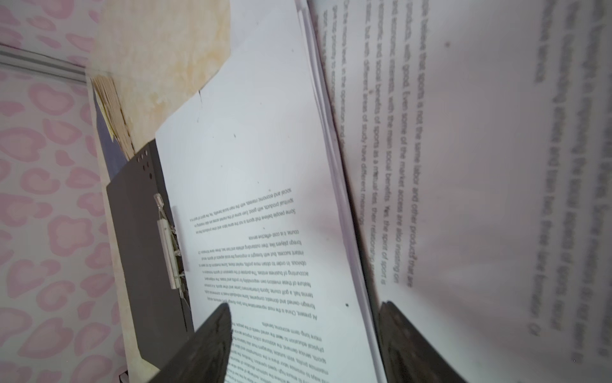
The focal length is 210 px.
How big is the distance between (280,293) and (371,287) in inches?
2.74

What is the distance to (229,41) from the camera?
0.570 ft

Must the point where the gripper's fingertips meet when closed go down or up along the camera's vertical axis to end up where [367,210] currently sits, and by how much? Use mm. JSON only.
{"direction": "up", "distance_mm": 42}

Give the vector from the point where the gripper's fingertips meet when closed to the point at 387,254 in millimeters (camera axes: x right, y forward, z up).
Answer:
(43, 15, 21)

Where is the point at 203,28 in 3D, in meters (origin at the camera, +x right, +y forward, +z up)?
(-0.091, 0.194, 0.139)

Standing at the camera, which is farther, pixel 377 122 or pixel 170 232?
pixel 170 232

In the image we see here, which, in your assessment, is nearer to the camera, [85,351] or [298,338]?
[298,338]

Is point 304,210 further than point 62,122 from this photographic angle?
No

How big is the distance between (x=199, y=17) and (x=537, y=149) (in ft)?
0.839

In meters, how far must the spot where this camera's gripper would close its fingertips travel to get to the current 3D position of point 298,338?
0.070

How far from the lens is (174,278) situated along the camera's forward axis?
23.0 centimetres

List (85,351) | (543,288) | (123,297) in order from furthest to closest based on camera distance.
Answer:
(85,351) → (123,297) → (543,288)

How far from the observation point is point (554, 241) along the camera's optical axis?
0.074 metres

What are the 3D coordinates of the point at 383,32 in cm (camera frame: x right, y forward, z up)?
(3.7, 10.1, 7.1)

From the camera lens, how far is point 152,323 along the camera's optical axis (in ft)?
1.085

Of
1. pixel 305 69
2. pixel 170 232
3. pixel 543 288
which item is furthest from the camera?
pixel 170 232

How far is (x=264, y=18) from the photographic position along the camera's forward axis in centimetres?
14.3

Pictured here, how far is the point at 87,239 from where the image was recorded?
531mm

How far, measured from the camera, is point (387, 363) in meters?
0.084

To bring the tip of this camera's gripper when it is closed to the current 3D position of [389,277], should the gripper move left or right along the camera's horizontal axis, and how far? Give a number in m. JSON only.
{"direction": "right", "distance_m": 0.044}

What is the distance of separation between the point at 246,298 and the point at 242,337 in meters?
0.038

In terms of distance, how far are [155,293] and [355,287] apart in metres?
0.323

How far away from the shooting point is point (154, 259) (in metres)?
0.296

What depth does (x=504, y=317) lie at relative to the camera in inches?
3.31

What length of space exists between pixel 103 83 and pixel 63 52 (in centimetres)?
29.4

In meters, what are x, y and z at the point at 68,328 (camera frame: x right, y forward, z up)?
(-0.542, 0.488, -0.293)

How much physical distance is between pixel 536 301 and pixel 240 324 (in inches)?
7.64
